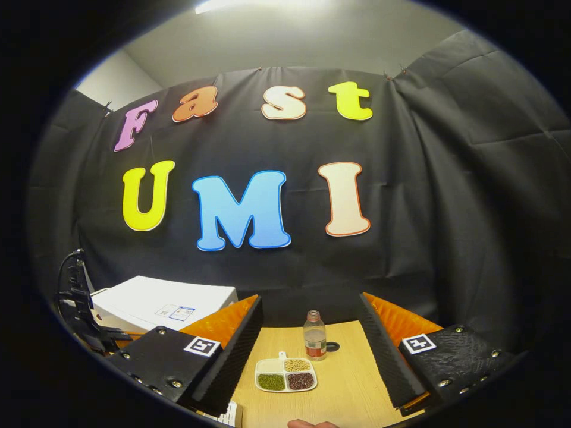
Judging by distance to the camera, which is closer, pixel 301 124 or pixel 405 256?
pixel 405 256

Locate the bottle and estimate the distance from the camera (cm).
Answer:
[314,337], 38.3 cm

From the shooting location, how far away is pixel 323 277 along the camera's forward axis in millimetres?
653

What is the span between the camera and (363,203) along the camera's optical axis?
67.1 centimetres

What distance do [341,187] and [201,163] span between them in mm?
539

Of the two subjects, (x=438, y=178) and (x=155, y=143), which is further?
(x=155, y=143)

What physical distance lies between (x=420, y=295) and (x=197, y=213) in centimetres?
94.7

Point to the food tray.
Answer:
(286, 374)

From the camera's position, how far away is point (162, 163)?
2.123 feet

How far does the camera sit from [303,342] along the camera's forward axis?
0.489m

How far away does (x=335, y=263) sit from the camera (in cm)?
65.6

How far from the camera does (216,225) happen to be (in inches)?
26.08

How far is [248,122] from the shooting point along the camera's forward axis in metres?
0.679

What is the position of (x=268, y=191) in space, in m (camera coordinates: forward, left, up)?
(0.674, 0.061, 0.089)

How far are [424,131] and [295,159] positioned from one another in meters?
0.571

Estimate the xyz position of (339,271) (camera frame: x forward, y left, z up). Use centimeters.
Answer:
(65.2, -19.2, -24.1)

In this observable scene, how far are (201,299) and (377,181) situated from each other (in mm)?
744

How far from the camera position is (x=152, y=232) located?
64.0 centimetres

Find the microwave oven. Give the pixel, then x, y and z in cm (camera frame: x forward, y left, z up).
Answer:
(163,303), at (36.4, 32.5, -25.4)
